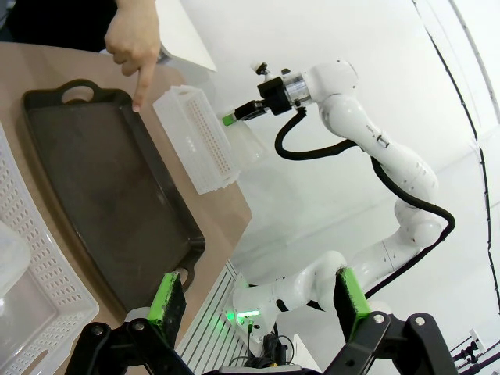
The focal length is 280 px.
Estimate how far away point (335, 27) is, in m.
1.201
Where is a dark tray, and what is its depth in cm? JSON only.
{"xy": [129, 215], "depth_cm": 45.7}
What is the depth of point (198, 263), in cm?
59.3
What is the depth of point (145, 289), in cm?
41.9
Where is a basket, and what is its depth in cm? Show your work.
Position in the image: (193, 142)
Opposite edges: (171, 87), (224, 187)
Size in pixels = sqrt((224 - 171)**2 + (187 - 87)**2) = 113 px
Real size ~ 28.7 cm
Distance from the camera = focal length * real size / size in pixels = 280 * 28.7 / 113 = 71.1 cm
